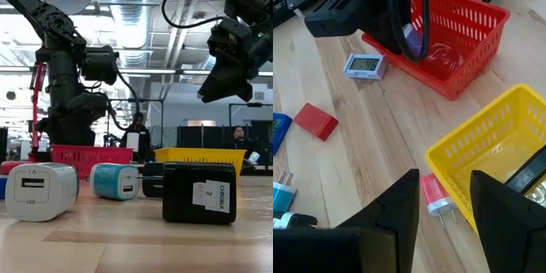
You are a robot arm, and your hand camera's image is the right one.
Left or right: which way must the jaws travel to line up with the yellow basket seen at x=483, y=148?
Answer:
right
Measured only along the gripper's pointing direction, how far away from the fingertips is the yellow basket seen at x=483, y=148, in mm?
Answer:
140
